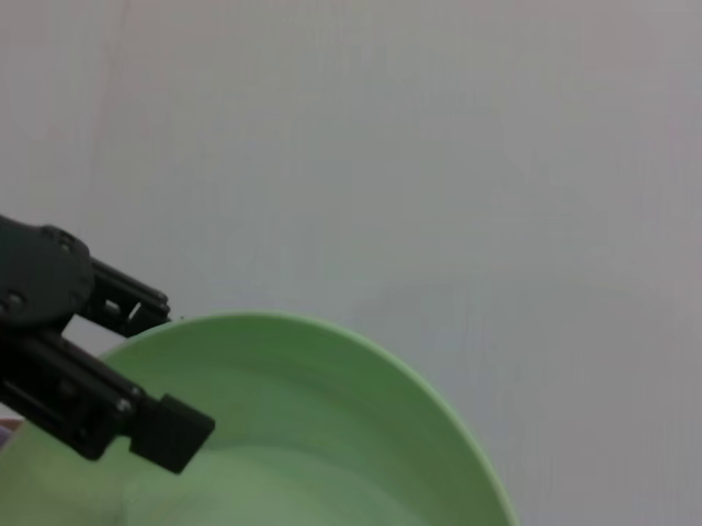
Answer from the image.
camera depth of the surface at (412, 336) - 47.7 centimeters
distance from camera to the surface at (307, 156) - 51.8 centimeters
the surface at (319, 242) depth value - 50.8 centimeters
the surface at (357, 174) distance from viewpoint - 50.4 centimeters
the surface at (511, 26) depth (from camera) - 47.6 centimeters
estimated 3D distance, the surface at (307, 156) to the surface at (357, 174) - 4.4 centimeters
